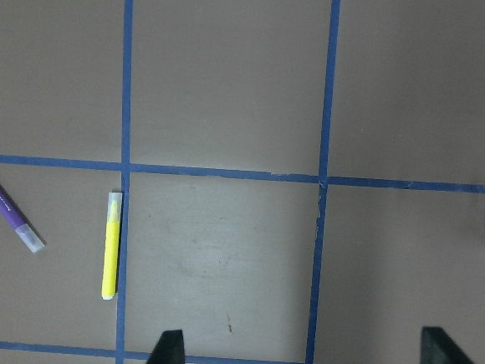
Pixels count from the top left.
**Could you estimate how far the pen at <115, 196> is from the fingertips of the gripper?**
roughly 371mm

